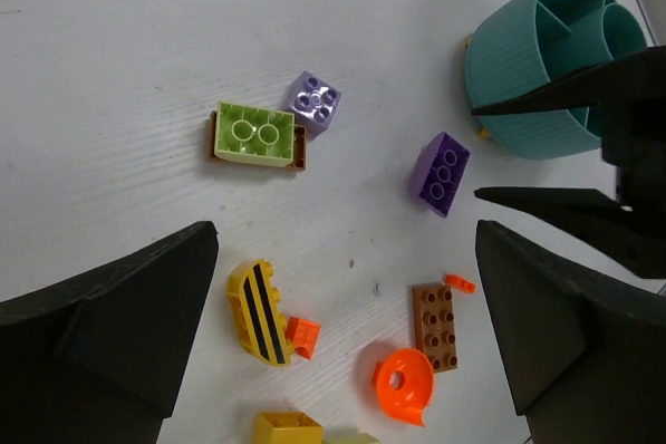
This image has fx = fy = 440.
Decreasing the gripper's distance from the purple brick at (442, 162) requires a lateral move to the right.
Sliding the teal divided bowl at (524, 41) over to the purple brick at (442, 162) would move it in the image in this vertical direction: down.
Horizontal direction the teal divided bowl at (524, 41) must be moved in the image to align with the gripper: left.
